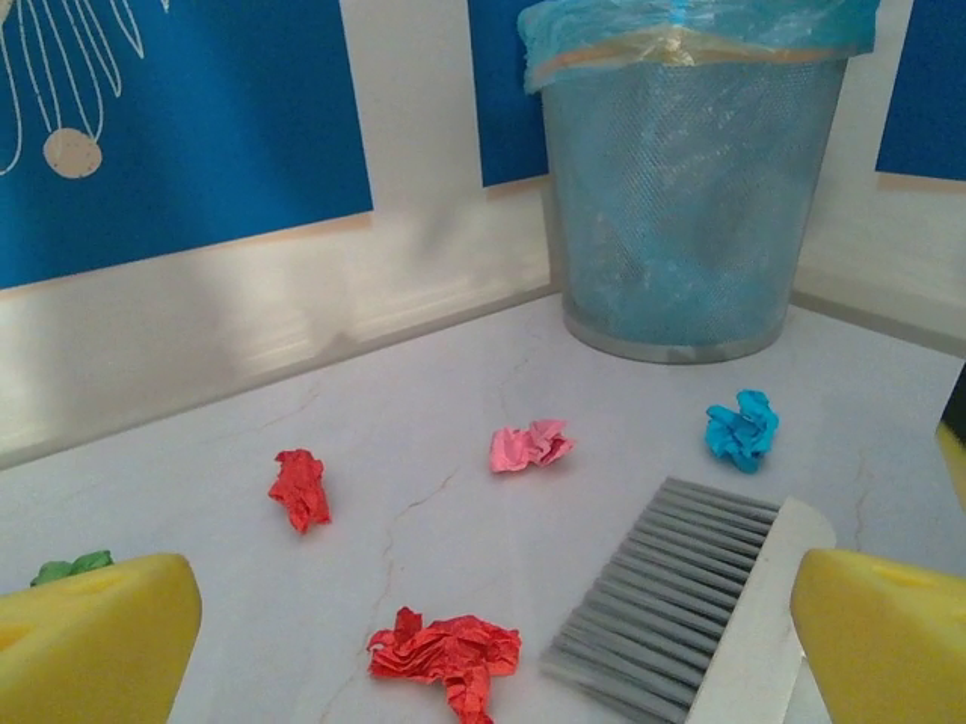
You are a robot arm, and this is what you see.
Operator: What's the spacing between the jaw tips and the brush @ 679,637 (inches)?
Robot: approx. 9.1 inches
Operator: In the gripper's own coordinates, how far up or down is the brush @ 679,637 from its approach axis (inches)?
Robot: 6.7 inches down
